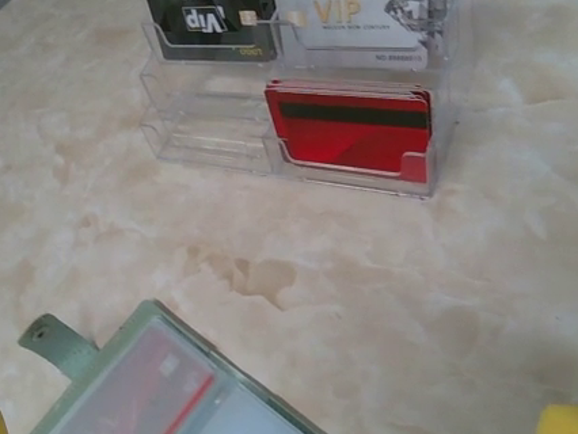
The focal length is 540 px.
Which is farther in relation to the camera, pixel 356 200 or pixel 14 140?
pixel 14 140

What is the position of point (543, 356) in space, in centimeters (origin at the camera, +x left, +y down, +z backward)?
(-11.1, 6.1, -23.4)

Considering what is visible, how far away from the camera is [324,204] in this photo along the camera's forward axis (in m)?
0.317

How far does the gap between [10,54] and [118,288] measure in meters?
0.361

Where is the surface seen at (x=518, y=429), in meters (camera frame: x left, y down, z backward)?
(-0.095, 0.088, -0.220)

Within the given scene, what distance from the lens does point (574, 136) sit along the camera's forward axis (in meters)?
0.292

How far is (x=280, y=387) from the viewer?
260 mm

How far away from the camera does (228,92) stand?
1.304ft

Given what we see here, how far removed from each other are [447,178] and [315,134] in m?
0.078

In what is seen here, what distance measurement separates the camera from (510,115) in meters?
0.312

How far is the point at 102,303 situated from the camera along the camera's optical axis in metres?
0.323

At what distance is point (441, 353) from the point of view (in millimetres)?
247

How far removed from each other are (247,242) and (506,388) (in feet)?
0.519

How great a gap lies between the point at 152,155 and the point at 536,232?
0.258 meters

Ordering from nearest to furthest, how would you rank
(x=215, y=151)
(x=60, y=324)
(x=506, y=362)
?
1. (x=506, y=362)
2. (x=60, y=324)
3. (x=215, y=151)

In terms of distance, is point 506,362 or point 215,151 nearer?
point 506,362

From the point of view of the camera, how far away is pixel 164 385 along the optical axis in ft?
0.886
